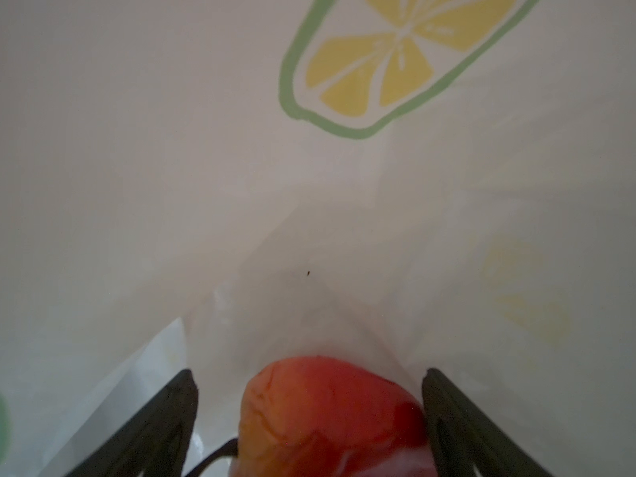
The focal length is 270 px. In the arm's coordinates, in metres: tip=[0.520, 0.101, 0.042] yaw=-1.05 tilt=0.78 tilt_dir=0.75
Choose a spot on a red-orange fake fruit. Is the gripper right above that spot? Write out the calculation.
Red-orange fake fruit: pixel (332, 412)
Where the gripper would land: (306, 384)
Gap right in the picture ≈ 0.010 m
Gap up in the picture ≈ -0.006 m
Picture right, in the arm's axes = (cos(yaw), sin(yaw)) = (cos(-1.05), sin(-1.05)) = (0.498, -0.867)
Picture up, in the arm's axes = (-sin(yaw), cos(yaw)) = (0.867, 0.498)
Move = gap right * picture right + gap up * picture up = 0.010 * (0.498, -0.867) + (-0.006) * (0.867, 0.498) = (0.000, -0.012) m
Target = tip + move = (0.520, 0.101) + (0.000, -0.012) = (0.520, 0.089) m
Length of the move = sqrt(0.000^2 + (-0.012)^2) = 0.012 m
Lined up (within 0.02 m)? 0.012 < 0.02, so yes
